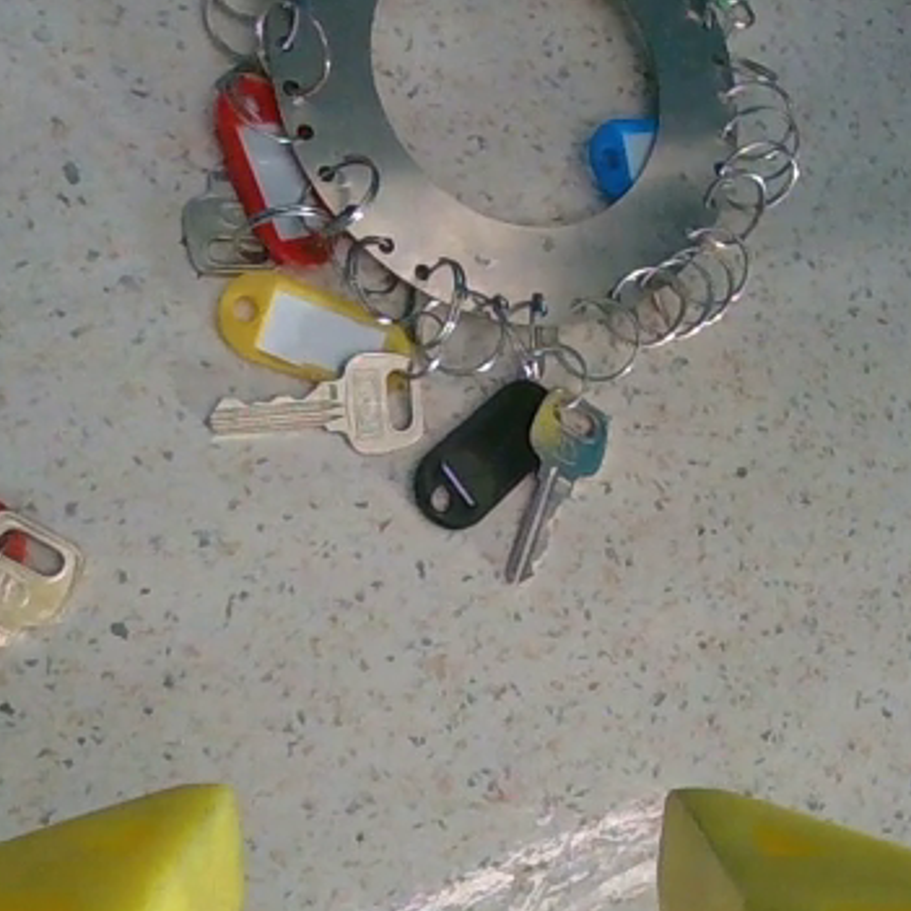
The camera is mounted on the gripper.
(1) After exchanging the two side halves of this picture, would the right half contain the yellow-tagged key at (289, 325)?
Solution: Yes
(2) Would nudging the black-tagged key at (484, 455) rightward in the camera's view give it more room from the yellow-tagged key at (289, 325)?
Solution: Yes
